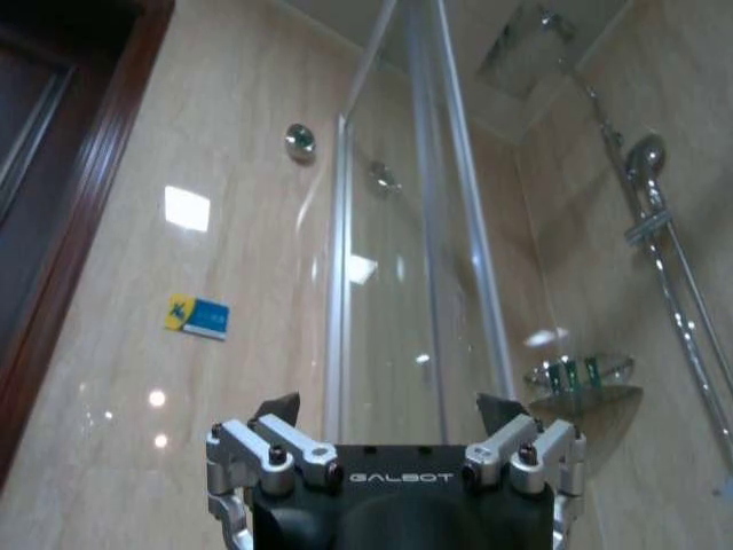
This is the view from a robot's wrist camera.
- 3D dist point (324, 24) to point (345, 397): 101.0 centimeters
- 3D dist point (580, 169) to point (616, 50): 30.5 centimeters
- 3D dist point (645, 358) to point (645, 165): 41.6 centimeters
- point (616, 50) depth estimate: 123.9 centimeters
